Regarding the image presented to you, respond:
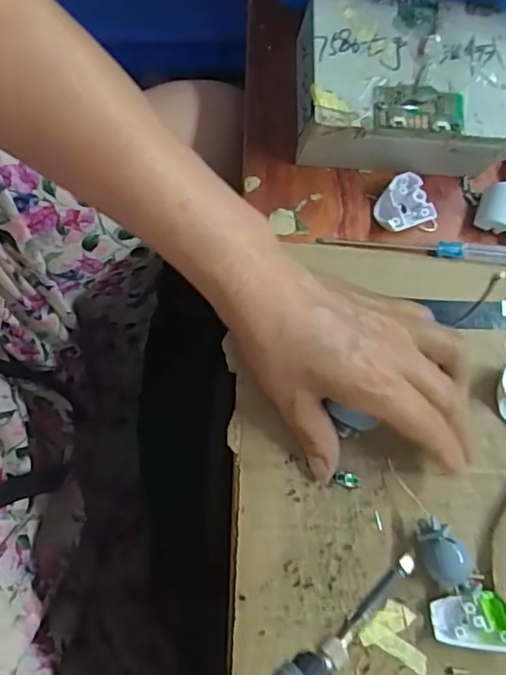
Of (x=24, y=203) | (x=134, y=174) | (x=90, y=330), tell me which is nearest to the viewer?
(x=134, y=174)

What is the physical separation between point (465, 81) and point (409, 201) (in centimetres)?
7.5

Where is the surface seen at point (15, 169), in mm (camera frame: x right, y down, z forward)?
(-159, -112, 366)

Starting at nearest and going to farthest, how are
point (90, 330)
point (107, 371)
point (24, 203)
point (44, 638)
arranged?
point (24, 203) < point (44, 638) < point (90, 330) < point (107, 371)

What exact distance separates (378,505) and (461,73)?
25.1 centimetres

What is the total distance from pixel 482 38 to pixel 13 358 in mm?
389

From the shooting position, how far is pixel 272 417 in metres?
0.33

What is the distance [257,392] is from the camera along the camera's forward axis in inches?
12.77

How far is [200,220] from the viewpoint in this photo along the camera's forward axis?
10.16 inches

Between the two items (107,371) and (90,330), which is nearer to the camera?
(90,330)

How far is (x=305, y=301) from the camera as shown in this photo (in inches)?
10.96

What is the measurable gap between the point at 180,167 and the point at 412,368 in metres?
0.15

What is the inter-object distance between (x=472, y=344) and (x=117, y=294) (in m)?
0.29

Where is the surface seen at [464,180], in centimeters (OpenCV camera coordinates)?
(13.8, -10.3, 37.4)

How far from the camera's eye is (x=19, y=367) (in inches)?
17.27

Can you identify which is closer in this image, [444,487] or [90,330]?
[444,487]

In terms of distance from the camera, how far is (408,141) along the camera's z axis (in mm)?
328

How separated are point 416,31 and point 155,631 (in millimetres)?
587

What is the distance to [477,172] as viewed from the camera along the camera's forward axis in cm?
36.9

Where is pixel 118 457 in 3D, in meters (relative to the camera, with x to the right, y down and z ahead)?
(-0.163, 0.143, 0.697)

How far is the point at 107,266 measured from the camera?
0.43 metres

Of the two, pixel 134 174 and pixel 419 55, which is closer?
pixel 134 174

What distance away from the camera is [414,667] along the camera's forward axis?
1.045 ft
